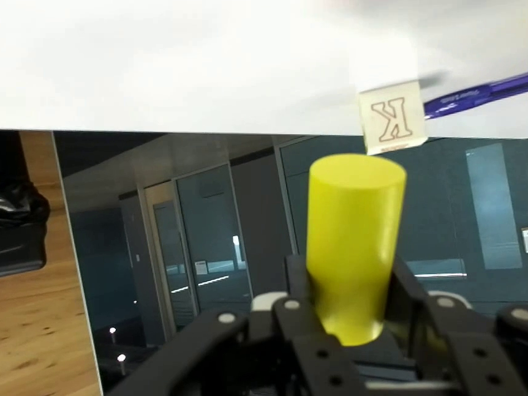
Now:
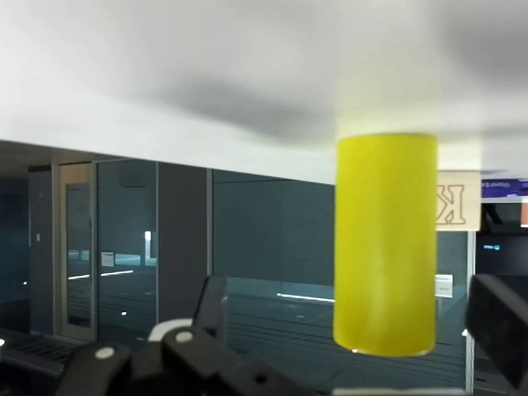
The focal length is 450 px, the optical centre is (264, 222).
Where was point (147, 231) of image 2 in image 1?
[234, 236]
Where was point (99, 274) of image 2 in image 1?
[196, 282]
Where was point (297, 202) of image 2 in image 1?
hidden
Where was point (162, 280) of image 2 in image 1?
[253, 279]
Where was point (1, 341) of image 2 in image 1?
[123, 356]
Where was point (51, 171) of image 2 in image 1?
[138, 195]
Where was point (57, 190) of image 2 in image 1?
[146, 212]
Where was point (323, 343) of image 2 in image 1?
hidden
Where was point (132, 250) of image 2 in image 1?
[223, 256]
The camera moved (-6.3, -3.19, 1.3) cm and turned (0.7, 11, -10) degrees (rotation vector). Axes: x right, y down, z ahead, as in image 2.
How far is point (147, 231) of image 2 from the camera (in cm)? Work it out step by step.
Same point in image 1: (234, 236)
Lens distortion: small
With the camera's turn undone = (234, 236) rotated by (-0.7, -11, 10) degrees = (143, 229)
Shift in x = 143 - 147 = -4 px, too small to triangulate
Depth ≈ 429.6 cm
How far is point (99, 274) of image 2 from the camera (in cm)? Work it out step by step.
Same point in image 1: (196, 282)
Lens distortion: small
With the camera's turn undone = (196, 282) rotated by (-0.7, -11, 10) degrees = (93, 270)
Shift in x = 93 - 99 = -6 px, too small to triangulate
Depth ≈ 454.9 cm
